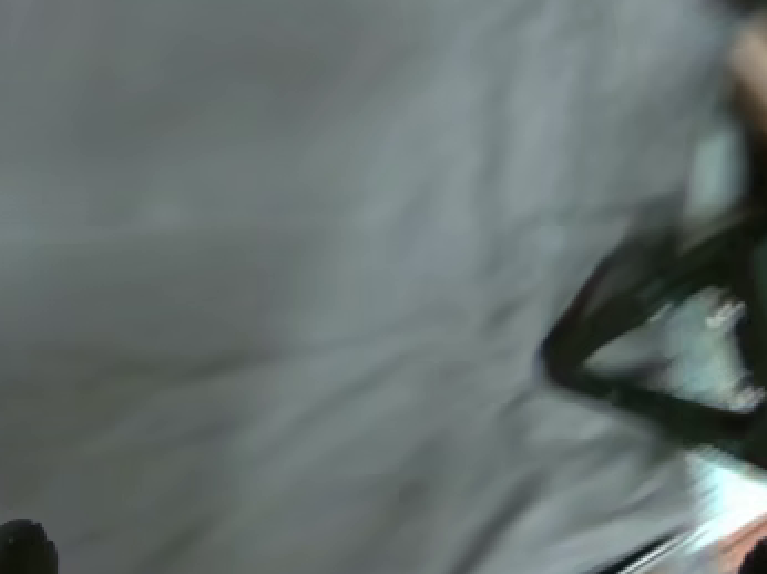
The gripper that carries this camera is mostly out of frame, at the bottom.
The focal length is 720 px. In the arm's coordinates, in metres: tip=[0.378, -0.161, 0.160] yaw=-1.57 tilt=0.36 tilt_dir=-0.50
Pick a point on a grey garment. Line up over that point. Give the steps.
Grey garment: at (209, 182)
Going straight down, the gripper lands at: (317, 335)
Error right in the image ~ -0.036 m
Error up in the image ~ 0.053 m
Image right, in the arm's axes = (cos(yaw), sin(yaw)) = (cos(-1.57), sin(-1.57)) = (0.001, -1.000)
Image up, in the arm's axes = (-sin(yaw), cos(yaw)) = (1.000, 0.001)
Move = error right * image right + error up * image up = -0.036 * (0.001, -1.000) + 0.053 * (1.000, 0.001) = (0.053, 0.036) m
New position = tip + move = (0.378, -0.161) + (0.053, 0.036) = (0.431, -0.125) m
Distance to move = sqrt(0.053**2 + 0.036**2) = 0.064 m
Lined up already (within 0.02 m)? 0.064 >= 0.02, so no
